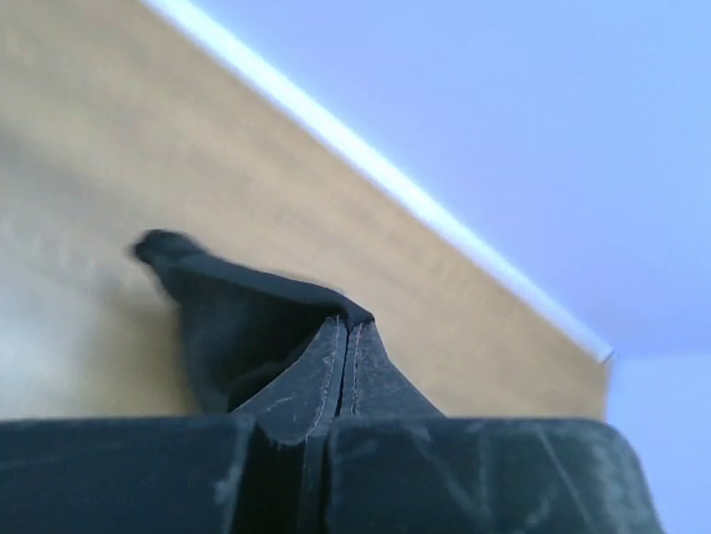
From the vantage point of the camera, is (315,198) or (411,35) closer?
(411,35)

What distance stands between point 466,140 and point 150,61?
39.0 cm

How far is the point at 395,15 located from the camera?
1.700ft

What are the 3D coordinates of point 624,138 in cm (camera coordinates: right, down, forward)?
(30.8, -14.7, 54.8)

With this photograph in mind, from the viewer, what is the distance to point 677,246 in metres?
0.663

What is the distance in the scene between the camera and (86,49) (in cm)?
52.4

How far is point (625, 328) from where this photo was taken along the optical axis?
0.889 metres

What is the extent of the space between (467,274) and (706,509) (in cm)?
53.2

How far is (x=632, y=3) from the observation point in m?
0.429

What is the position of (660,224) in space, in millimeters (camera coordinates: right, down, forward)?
(410, -57, 641)

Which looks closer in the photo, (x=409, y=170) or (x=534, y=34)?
(x=534, y=34)

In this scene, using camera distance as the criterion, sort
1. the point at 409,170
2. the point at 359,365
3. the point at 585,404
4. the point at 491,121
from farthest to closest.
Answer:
the point at 585,404, the point at 409,170, the point at 491,121, the point at 359,365

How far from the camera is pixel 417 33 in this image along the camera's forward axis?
1.731ft

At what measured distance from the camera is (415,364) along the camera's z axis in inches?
26.84

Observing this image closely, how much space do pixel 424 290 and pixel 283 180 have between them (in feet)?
0.857

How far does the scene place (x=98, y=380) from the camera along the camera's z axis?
458 millimetres

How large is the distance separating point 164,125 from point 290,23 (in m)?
0.188

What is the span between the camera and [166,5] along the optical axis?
0.589 metres

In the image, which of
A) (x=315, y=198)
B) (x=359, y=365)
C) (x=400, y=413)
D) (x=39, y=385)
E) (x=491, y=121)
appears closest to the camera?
(x=400, y=413)

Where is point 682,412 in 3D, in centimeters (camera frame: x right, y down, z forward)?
(58.9, 26.1, 84.8)

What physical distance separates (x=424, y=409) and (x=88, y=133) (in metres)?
0.535

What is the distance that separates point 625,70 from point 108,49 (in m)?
0.544

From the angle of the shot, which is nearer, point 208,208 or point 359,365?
point 359,365
